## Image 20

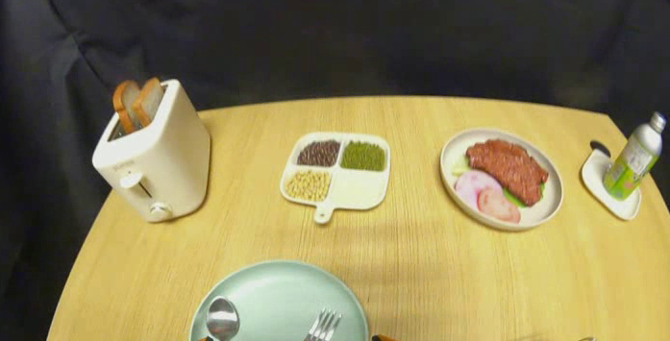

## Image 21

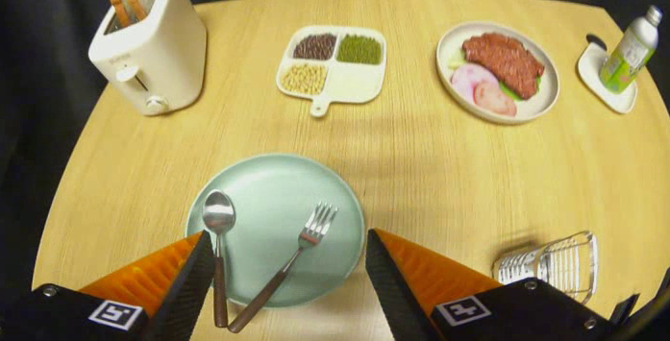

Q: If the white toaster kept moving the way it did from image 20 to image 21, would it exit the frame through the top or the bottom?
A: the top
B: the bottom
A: A: the top
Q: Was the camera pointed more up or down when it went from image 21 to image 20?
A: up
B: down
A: A: up
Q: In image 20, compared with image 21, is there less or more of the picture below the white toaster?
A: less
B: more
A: A: less
